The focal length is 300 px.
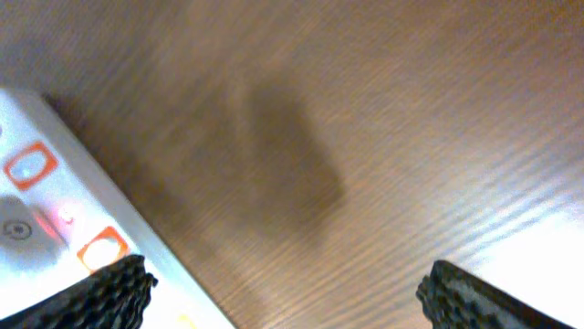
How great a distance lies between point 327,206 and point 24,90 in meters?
0.18

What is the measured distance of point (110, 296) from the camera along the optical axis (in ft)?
0.25

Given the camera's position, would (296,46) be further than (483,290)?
Yes

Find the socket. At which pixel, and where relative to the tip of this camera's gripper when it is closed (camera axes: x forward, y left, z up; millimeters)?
(55, 219), offset (47, 113, 8)

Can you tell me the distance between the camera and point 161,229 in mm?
163

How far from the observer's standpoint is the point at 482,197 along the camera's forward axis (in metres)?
0.13

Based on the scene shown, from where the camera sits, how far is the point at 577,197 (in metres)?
0.12

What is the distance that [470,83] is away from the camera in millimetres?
126

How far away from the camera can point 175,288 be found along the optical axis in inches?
5.73

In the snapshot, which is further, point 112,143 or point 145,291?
point 112,143

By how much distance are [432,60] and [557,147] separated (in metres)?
0.06

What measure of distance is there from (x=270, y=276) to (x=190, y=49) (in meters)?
0.12

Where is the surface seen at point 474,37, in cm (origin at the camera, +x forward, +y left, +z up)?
(12.4, -7.8, 5.3)

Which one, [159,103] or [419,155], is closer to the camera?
[419,155]

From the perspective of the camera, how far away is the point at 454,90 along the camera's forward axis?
128 millimetres

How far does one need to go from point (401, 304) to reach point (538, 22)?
0.446 ft

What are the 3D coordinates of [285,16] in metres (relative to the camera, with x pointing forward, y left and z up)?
(0.138, 0.002, 0.069)

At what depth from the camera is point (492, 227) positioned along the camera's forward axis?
0.427ft
